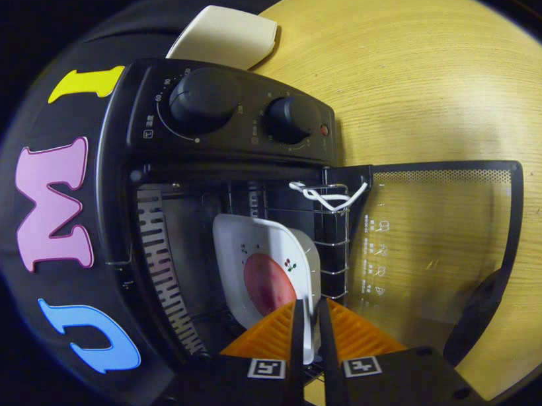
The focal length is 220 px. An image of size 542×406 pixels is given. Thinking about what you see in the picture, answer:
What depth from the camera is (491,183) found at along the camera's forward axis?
2.94 inches

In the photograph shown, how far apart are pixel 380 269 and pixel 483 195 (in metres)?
0.10

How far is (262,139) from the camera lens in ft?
0.35

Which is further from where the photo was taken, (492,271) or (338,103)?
(338,103)

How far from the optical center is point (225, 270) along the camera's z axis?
0.19m

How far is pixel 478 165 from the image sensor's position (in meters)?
0.08

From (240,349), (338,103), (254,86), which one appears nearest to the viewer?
(240,349)

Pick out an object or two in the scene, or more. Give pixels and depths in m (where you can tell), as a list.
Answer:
- open toaster oven (226, 127): 0.096 m
- white square plate (250, 249)
- wooden table (444, 88): 0.086 m

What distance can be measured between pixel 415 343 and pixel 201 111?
226 mm

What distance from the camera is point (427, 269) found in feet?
0.36

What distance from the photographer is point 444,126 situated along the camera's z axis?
94 millimetres

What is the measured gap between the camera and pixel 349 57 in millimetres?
132

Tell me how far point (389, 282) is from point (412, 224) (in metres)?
0.05

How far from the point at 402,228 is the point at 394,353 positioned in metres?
0.10

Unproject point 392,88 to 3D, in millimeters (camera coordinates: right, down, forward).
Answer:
(79, -95, 114)

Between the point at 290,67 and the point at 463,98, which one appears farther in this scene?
the point at 290,67

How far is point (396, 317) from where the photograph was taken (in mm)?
127

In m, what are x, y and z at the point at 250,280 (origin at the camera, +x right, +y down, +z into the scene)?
(-0.019, 0.074, 0.174)
